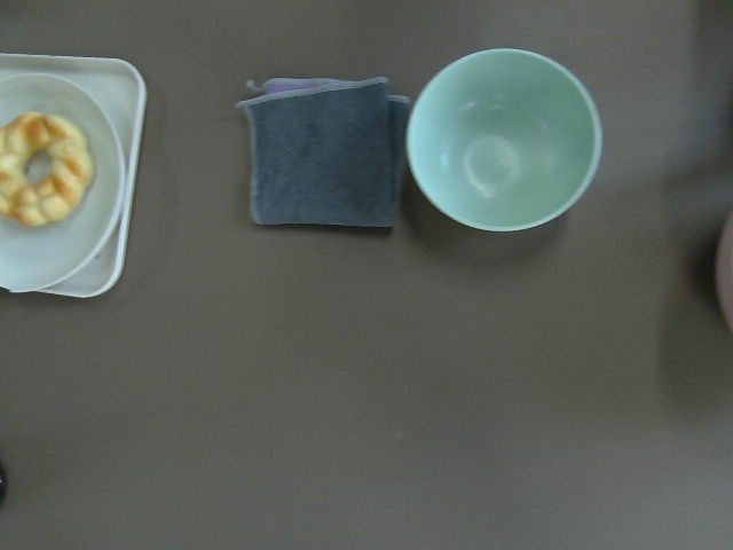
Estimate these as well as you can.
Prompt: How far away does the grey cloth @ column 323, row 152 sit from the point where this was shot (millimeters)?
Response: Around 448 millimeters.

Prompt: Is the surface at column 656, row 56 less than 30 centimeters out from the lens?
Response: nope

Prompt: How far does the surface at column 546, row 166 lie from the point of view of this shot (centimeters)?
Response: 41.1 centimeters.

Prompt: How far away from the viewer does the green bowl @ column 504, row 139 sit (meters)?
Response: It's roughly 0.425 meters from the lens.

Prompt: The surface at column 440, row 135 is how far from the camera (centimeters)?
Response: 41.9 centimeters, roughly.

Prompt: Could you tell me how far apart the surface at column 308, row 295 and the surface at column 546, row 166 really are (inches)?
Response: Roughly 8.5 inches.

